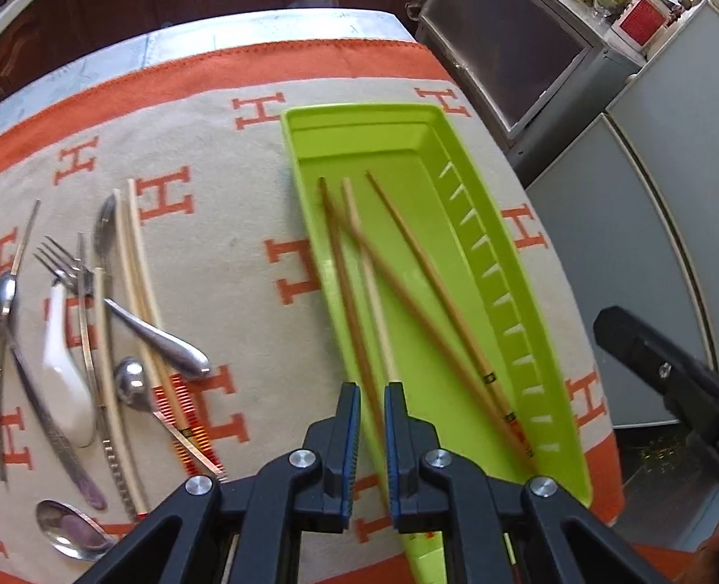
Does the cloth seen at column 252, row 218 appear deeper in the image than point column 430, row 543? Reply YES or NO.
YES
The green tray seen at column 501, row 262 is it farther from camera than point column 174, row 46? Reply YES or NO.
NO
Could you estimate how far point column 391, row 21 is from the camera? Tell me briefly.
Maybe 14.0 inches.
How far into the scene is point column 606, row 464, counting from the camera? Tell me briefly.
Roughly 7.9 inches.
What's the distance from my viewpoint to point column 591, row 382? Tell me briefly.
The camera is 8.8 inches from point column 591, row 382.
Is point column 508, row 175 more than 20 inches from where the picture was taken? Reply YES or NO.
NO
